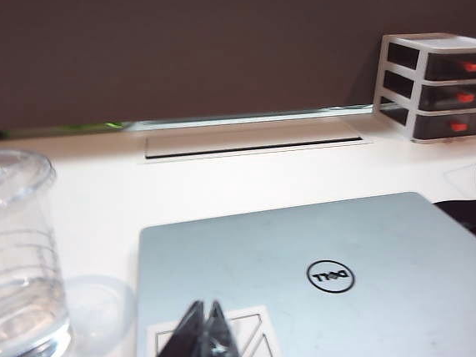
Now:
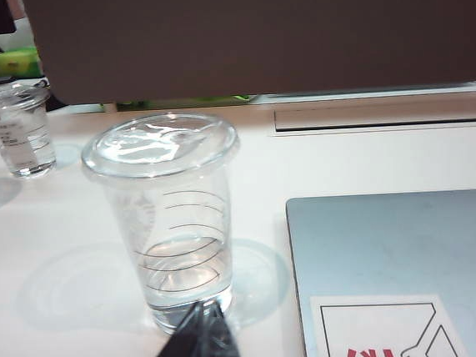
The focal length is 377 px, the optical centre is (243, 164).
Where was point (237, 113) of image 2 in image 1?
[106, 141]
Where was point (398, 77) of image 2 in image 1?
[262, 104]
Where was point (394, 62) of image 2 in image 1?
[257, 90]
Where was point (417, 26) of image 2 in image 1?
[273, 59]
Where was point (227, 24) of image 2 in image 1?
[91, 53]
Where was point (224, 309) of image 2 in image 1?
[62, 352]
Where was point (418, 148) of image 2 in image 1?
[275, 169]
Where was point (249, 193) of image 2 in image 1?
[109, 224]
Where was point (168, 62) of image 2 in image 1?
[27, 90]
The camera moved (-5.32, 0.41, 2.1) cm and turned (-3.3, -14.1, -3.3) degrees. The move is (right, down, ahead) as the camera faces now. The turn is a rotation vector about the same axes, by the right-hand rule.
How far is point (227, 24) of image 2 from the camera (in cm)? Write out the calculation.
Match in image 1: (91, 53)
Lens distortion: small
Without the rotation = (91, 53) rotated by (3.3, 14.1, 3.3) degrees = (196, 31)
Disparity in x = 196 - 227 = -31 px
Pixels from centre = 196 - 243 = -47 px
Depth = (focal length * move right - pixels from centre * move ahead) / disparity = (377 * (-5.32) - (-47) * 2.1) / (-31) = (-2005.64 - (-98.7)) / (-31) = -1906.94 / (-31) = 61.5 cm
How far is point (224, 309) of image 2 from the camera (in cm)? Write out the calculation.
Match in image 1: (62, 352)
Lens distortion: small
Without the rotation = (62, 352) rotated by (3.3, 14.1, 3.3) degrees = (160, 305)
Disparity in x = 160 - 224 = -64 px
Pixels from centre = 160 - 243 = -83 px
Depth = (focal length * move right - pixels from centre * move ahead) / disparity = (377 * (-5.32) - (-83) * 2.1) / (-64) = (-2005.64 - (-174.3)) / (-64) = -1831.34 / (-64) = 28.6 cm
